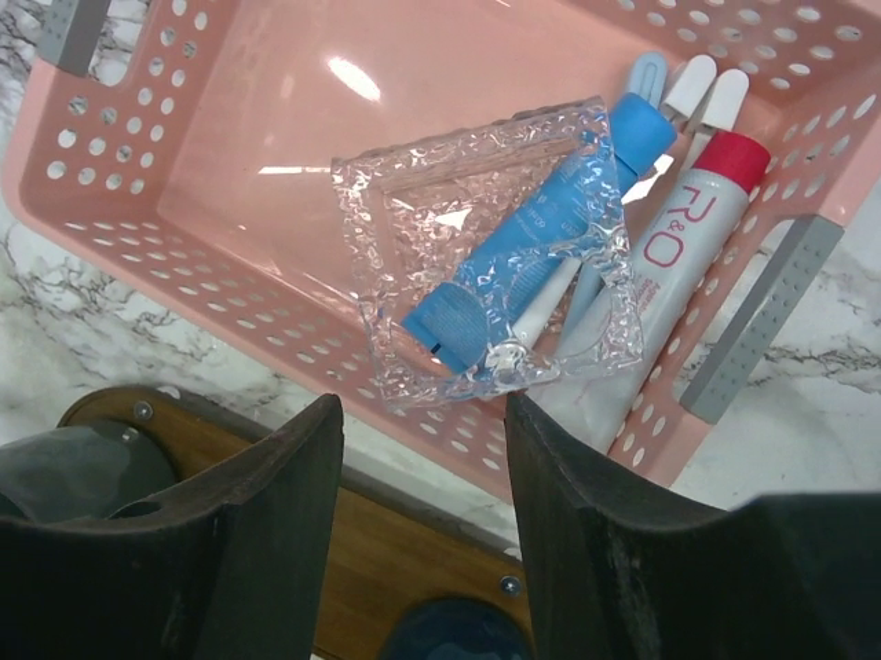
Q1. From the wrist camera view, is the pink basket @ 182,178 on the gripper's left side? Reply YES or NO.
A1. YES

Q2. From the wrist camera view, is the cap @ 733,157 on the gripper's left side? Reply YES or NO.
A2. NO

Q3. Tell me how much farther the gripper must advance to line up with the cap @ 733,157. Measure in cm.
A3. ~11.7 cm

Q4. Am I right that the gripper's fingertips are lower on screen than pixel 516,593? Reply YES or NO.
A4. NO

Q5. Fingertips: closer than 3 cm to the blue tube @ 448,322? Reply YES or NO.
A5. NO

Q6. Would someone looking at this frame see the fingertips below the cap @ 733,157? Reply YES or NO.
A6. YES

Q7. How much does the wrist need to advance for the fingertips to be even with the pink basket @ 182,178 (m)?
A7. ~0.176 m

